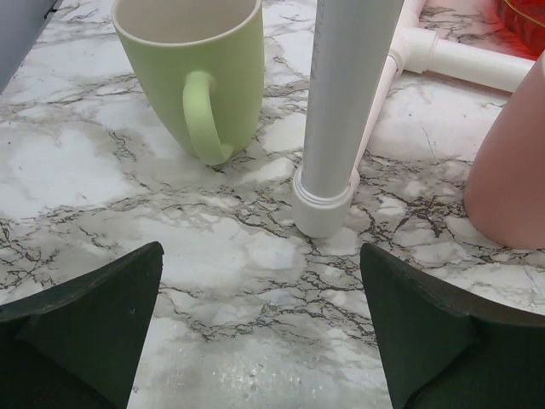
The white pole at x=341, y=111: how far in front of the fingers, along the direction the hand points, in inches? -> About 1.0 inches.
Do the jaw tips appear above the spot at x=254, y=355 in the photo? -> Yes.
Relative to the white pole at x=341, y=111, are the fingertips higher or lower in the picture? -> The fingertips are lower in the picture.
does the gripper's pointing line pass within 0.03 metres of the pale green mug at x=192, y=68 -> No.
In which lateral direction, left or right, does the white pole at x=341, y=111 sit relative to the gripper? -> right
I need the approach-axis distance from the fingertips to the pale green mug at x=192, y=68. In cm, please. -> About 8.2 centimetres along the axis.
